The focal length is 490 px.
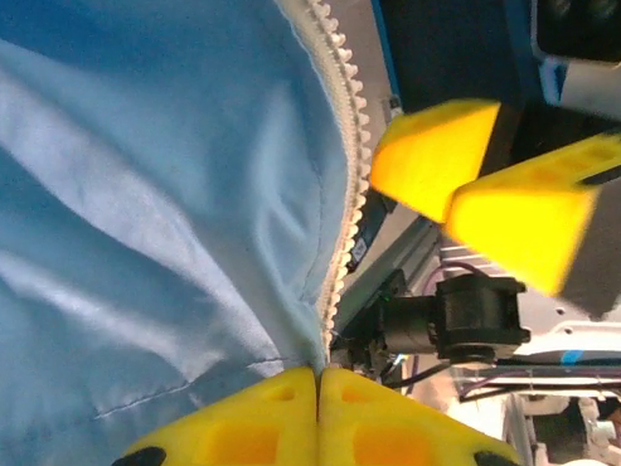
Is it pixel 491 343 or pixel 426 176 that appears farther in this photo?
pixel 491 343

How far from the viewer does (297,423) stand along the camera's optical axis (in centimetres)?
7.1

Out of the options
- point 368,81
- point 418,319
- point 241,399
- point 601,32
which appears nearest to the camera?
point 241,399

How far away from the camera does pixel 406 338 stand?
51.6cm

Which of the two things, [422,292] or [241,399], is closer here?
[241,399]

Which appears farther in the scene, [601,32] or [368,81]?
[368,81]

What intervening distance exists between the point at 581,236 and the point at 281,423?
0.109 meters

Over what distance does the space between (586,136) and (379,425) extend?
0.535 feet

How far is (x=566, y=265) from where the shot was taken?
0.467ft

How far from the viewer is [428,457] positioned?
0.216 ft

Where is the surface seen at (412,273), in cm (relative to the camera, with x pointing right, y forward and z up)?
(14.4, 69.3, -5.7)

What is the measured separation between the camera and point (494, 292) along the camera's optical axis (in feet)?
1.546

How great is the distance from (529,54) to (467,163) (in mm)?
600

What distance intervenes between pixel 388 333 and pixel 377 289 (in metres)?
0.067

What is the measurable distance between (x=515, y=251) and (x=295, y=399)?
0.311ft

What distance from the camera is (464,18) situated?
722mm

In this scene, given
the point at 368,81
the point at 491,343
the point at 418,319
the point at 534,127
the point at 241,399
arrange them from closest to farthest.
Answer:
the point at 241,399 → the point at 534,127 → the point at 491,343 → the point at 418,319 → the point at 368,81

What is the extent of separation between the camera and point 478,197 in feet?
0.471

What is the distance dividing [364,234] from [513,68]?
1.419 ft

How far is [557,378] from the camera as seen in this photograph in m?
0.758

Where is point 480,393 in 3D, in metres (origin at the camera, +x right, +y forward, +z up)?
(0.287, 0.833, -0.271)

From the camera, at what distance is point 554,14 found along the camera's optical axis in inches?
7.43

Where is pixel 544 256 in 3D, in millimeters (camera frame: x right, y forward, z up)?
(68, 143, -7)
